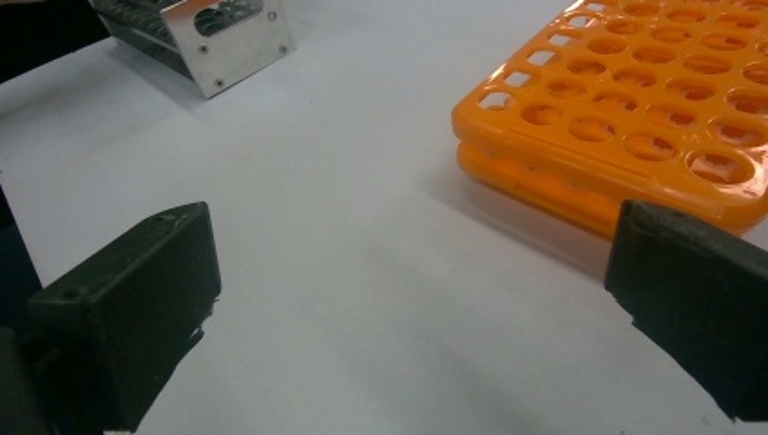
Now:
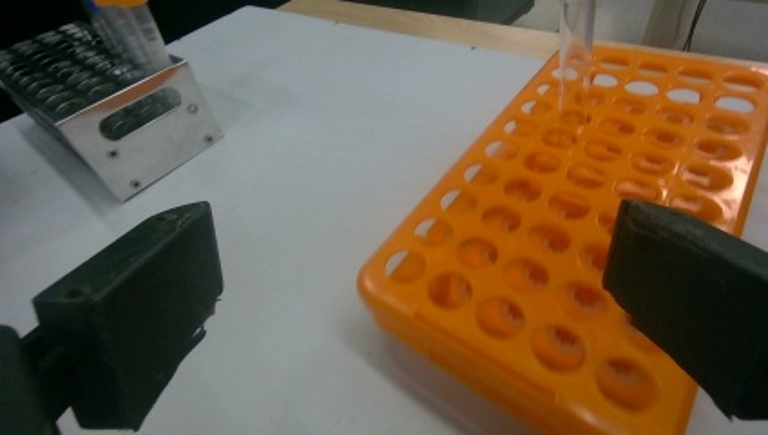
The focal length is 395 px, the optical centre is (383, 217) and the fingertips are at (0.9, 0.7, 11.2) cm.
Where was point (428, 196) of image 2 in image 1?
[515, 55]
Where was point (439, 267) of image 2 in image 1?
[530, 100]
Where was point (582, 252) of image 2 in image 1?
[669, 85]
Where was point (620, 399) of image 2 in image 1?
[714, 178]
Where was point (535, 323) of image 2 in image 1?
[627, 131]
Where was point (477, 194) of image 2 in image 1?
[562, 52]
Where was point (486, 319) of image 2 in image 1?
[579, 132]
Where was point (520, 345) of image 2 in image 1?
[613, 145]
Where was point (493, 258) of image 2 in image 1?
[581, 92]
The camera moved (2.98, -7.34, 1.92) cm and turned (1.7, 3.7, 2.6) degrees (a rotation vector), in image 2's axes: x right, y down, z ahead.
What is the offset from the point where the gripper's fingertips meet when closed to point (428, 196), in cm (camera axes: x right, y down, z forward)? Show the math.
Match in image 1: (515, 55)
Lens distortion: small
Without the rotation = (515, 55) rotated by (-1.7, -3.7, -2.6) degrees = (479, 66)
Disparity in y = 66 - 196 = -130 px
Pixels from centre = 66 - 217 = -151 px
Depth = (focal length * move down - pixels from centre * move ahead) / disparity = (395 * (-7.34) - (-151) * 1.92) / (-130) = (-2899.3 - (-289.92)) / (-130) = -2609.38 / (-130) = 20.1 cm
Right of the camera = (x - centre x) * depth / focal length = (428 - 383) * 20.1 / 395 = 2.3 cm
Down from the camera = (y - centre y) * depth / focal length = (196 - 217) * 20.1 / 395 = -1.1 cm
From the fingertips = (right, down, depth) - fingertips = (2.3, -1.1, 20.1) - (0.9, 0.7, 11.2) = (1.4, -1.8, 8.9) cm
Would closing now pinch that exact spot? no
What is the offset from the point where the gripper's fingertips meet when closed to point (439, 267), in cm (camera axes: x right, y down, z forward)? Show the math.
Match in image 1: (530, 100)
Lens distortion: small
Without the rotation = (530, 100) rotated by (-1.7, -3.7, -2.6) degrees = (496, 109)
Disparity in y = 109 - 267 = -158 px
Pixels from centre = 109 - 217 = -108 px
Depth = (focal length * move down - pixels from centre * move ahead) / disparity = (395 * (-7.34) - (-108) * 1.92) / (-158) = (-2899.3 - (-207.36)) / (-158) = -2691.94 / (-158) = 17.0 cm
Right of the camera = (x - centre x) * depth / focal length = (439 - 383) * 17.0 / 395 = 2.4 cm
Down from the camera = (y - centre y) * depth / focal length = (267 - 217) * 17.0 / 395 = 2.2 cm
From the fingertips = (right, down, depth) - fingertips = (2.4, 2.2, 17.0) - (0.9, 0.7, 11.2) = (1.5, 1.5, 5.8) cm
Would closing now pinch that exact spot? no
